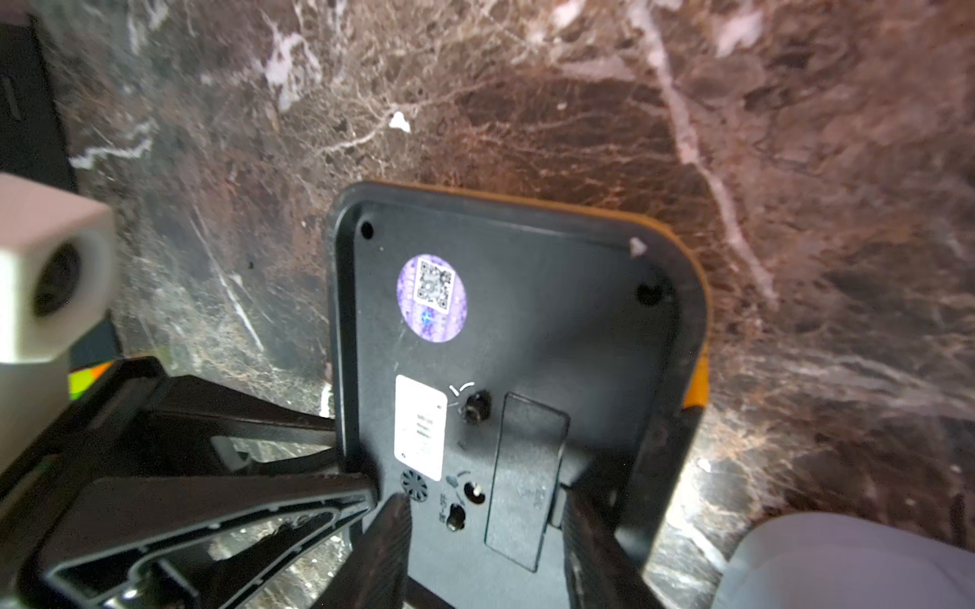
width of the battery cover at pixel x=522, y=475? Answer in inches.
Roughly 0.7 in.
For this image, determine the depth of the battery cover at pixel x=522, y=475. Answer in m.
The depth is 0.098 m.
